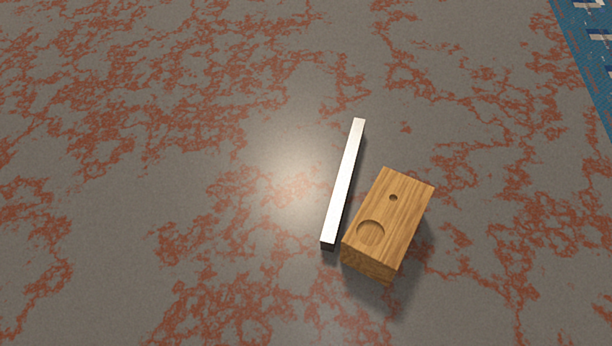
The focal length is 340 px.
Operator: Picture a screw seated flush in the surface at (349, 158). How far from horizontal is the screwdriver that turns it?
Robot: 90°.
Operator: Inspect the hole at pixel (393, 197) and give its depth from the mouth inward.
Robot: 4 mm.
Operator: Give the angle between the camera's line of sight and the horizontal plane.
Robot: 57°.
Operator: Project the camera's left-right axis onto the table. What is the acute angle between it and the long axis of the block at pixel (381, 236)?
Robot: 59°.
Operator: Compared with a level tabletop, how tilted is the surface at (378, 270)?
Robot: 90°.
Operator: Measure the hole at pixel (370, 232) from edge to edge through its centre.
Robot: 21 mm.
